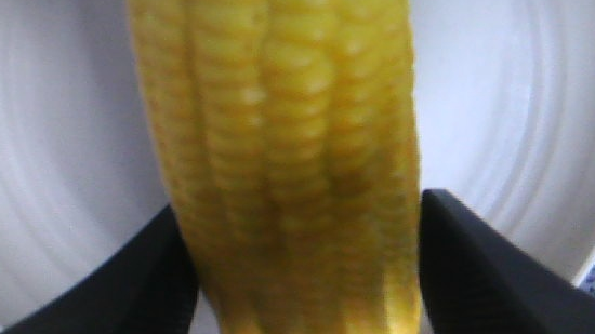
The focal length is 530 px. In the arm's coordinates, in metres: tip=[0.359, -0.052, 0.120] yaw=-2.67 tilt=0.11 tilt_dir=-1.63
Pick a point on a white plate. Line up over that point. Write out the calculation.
White plate: at (516, 74)
Spot straight below the gripper: (308, 230)
Gap right in the picture ≈ 0.065 m
Gap up in the picture ≈ 0.025 m
Picture right, in the arm's axes = (cos(yaw), sin(yaw)) = (cos(-2.67), sin(-2.67)) = (-0.891, -0.454)
Picture up, in the arm's axes = (-sin(yaw), cos(yaw)) = (0.454, -0.891)
Move = gap right × picture right + gap up × picture up = 0.065 × (-0.891, -0.454) + 0.025 × (0.454, -0.891) = (-0.047, -0.052) m
Goal = tip + move = (0.359, -0.052) + (-0.047, -0.052) = (0.312, -0.104) m
Length of the move = √((-0.047)² + (-0.052)²) = 0.070 m
Lined up to begin with (within 0.02 m)? 0.070 ≥ 0.02, so no
